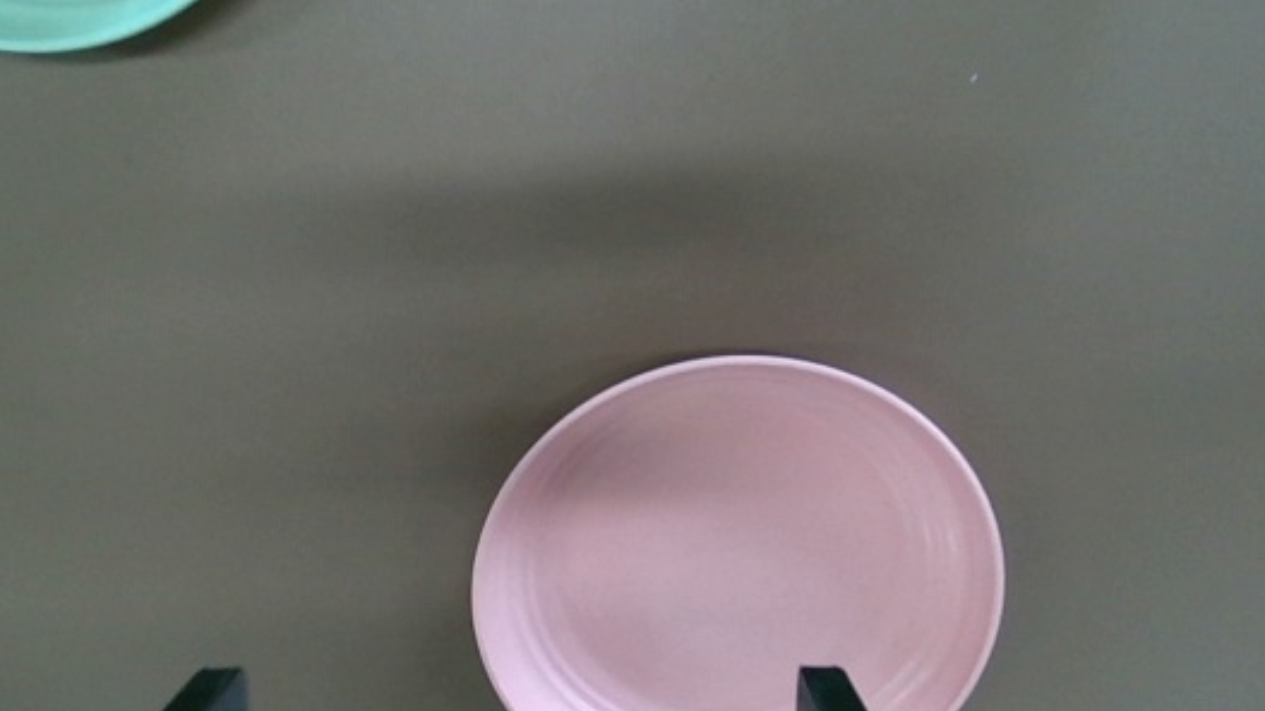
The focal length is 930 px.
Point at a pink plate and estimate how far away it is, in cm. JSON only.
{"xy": [723, 524], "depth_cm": 36.2}
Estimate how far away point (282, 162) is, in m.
0.325
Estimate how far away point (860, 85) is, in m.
0.314
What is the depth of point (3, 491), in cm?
36.6
